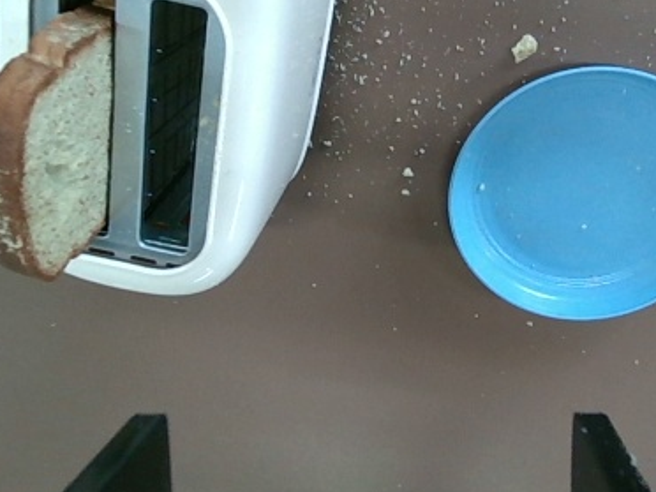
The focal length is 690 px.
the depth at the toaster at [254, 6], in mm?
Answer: 298
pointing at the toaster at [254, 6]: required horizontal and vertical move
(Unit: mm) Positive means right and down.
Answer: [-61, -122]
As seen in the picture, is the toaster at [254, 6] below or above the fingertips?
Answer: above
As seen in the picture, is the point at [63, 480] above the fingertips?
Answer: no
